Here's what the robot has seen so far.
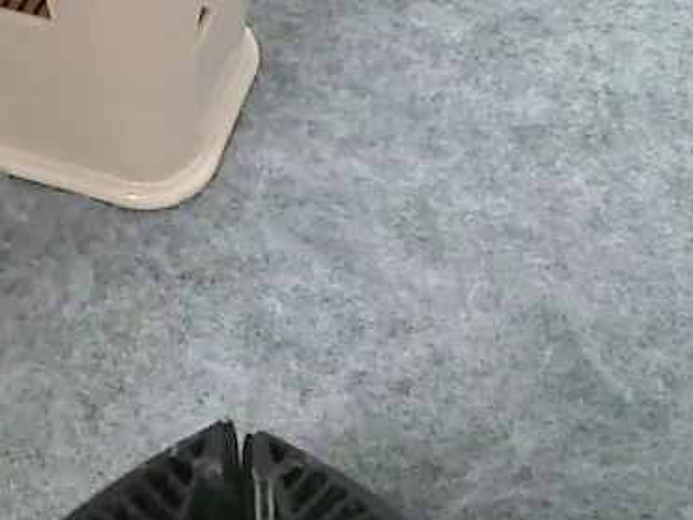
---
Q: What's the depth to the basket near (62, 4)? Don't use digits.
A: One hundred sixty-two millimetres
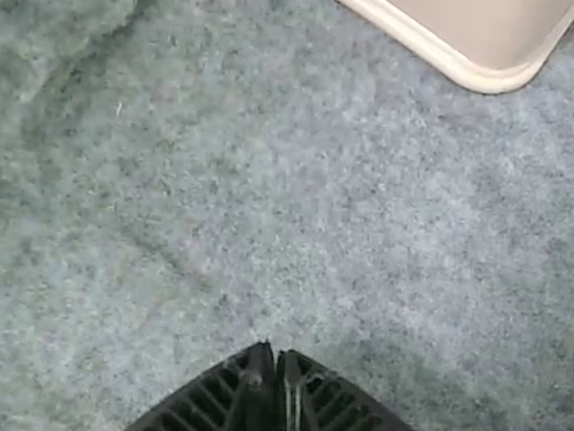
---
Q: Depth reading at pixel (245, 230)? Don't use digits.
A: One hundred sixty-eight millimetres
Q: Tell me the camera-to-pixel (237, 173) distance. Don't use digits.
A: One hundred seventy-four millimetres
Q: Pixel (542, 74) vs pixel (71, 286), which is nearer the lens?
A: Pixel (71, 286)
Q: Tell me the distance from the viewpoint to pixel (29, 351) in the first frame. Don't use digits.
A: One hundred eighty-six millimetres
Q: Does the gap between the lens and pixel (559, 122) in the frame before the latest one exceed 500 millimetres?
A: No
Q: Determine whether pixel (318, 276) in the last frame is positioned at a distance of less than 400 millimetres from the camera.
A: Yes
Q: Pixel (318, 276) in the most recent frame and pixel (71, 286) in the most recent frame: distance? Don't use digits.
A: Sixty-two millimetres
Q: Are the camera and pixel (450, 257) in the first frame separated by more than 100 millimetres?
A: Yes
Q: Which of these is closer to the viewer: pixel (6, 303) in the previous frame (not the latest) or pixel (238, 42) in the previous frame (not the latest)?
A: Pixel (6, 303) in the previous frame (not the latest)
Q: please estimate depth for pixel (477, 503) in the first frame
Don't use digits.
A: One hundred seventy-eight millimetres
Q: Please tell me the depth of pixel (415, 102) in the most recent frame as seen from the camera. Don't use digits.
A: One hundred eighty-six millimetres
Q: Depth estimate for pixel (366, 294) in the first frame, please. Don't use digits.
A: Two hundred one millimetres
